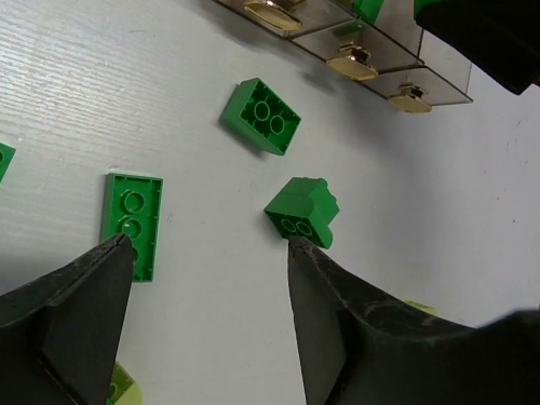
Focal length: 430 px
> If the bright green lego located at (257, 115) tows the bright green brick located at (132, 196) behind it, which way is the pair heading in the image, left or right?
right
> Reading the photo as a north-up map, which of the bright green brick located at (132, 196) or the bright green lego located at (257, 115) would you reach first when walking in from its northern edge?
the bright green lego
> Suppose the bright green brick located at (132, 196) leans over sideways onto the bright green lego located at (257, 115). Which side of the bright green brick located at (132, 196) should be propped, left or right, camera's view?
right
